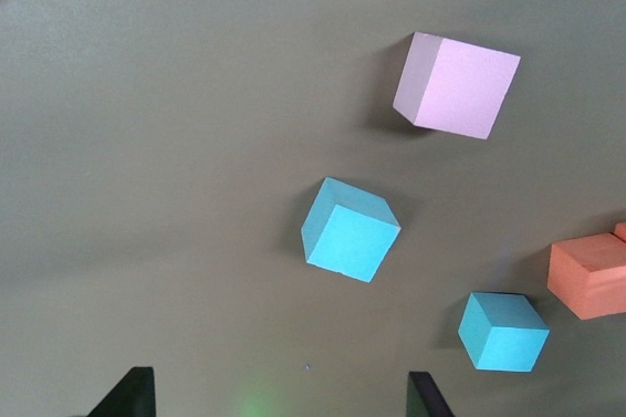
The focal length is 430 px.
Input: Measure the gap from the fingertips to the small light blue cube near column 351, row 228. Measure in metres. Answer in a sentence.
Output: The separation between the fingertips and the small light blue cube near column 351, row 228 measures 0.201 m.
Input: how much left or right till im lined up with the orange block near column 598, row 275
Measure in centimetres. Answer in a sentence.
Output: The left/right gap between the gripper fingers and the orange block near column 598, row 275 measures 28.5 cm right.
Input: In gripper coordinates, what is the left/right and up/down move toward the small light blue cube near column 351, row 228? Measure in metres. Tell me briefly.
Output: It's 0.045 m right and 0.047 m up.
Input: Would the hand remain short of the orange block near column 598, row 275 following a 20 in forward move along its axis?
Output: No
